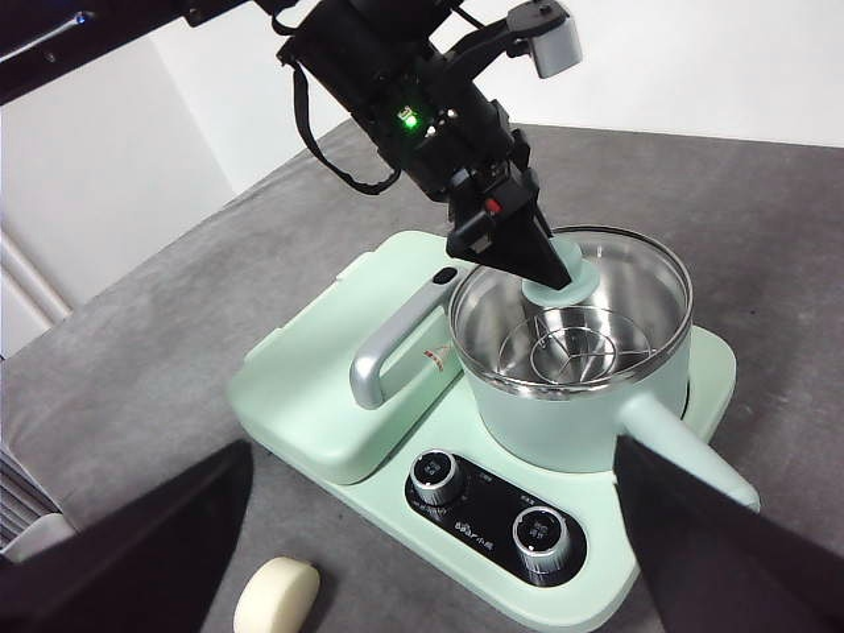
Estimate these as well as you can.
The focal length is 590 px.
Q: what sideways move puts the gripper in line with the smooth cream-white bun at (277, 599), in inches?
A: Around 4.1 in left.
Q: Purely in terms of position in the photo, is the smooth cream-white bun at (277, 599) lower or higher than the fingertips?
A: The smooth cream-white bun at (277, 599) is lower in the photo.
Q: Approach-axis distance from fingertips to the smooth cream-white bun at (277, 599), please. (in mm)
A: 202 mm from the fingertips.
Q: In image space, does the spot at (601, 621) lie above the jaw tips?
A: No.
